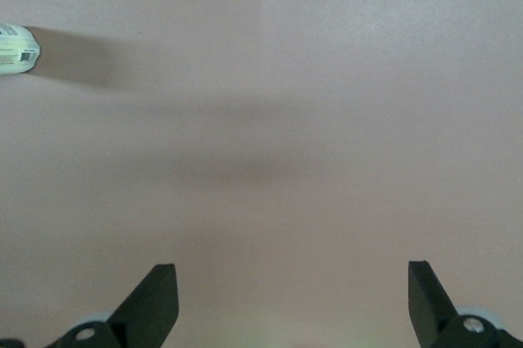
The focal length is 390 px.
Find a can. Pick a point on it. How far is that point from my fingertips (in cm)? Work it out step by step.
Where the fingertips would meet: at (293, 269), depth ≈ 16.4 cm
Can: at (13, 48), depth ≈ 54.2 cm
Forward = object depth - fingertip depth = 54.2 - 16.4 = 37.8 cm
Right of the fingertips ≈ -41.5 cm
Down from the fingertips ≈ -16.9 cm
Distance = √(forward² + right² + down²) = √(37.8² + (-41.5)² + (-16.9)²) = 58.6 cm
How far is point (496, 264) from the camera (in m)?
0.668
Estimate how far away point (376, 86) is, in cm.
61.1
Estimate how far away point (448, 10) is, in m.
0.589
